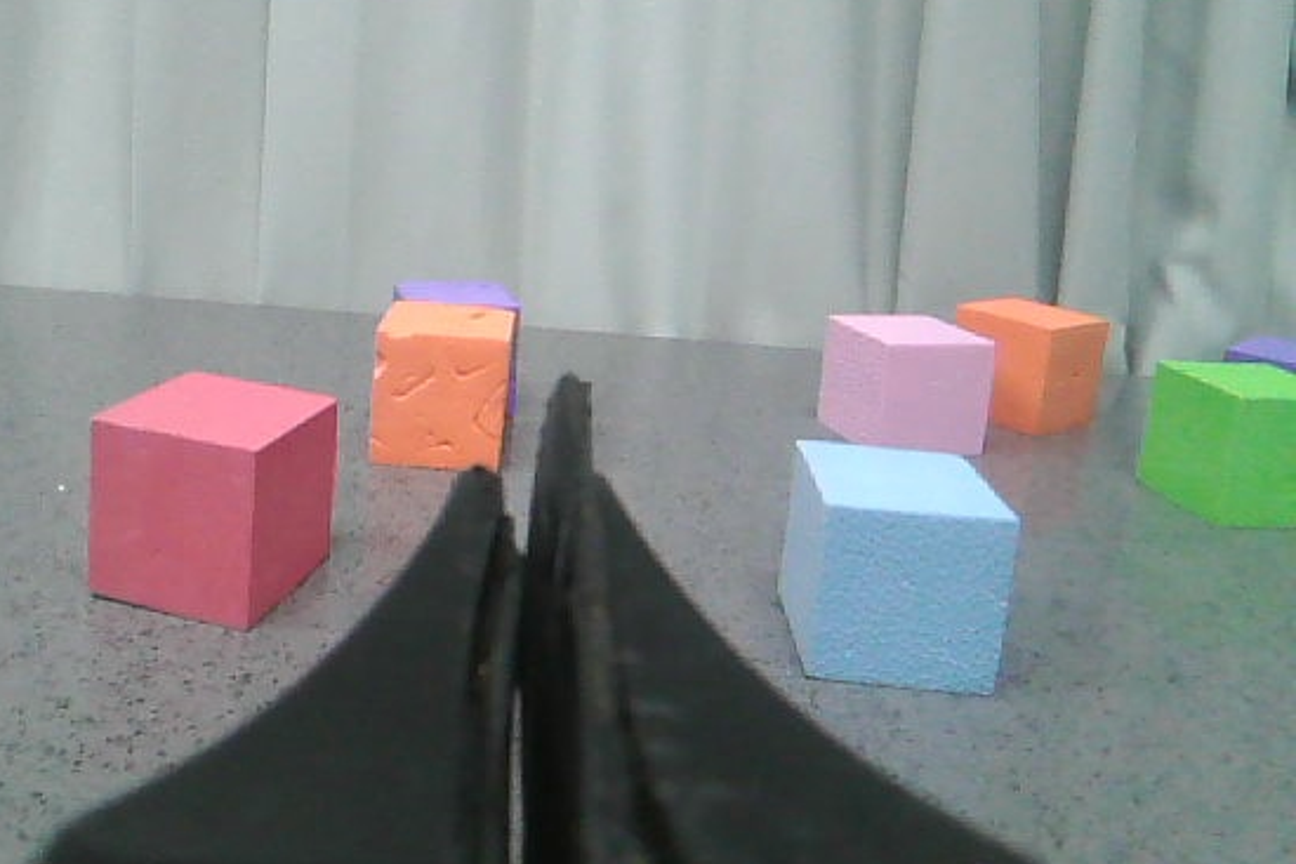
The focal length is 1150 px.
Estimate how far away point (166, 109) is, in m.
0.79
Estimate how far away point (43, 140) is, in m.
0.80
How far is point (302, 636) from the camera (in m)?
0.37
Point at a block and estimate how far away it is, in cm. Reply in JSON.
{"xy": [215, 469], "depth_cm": 36.5}
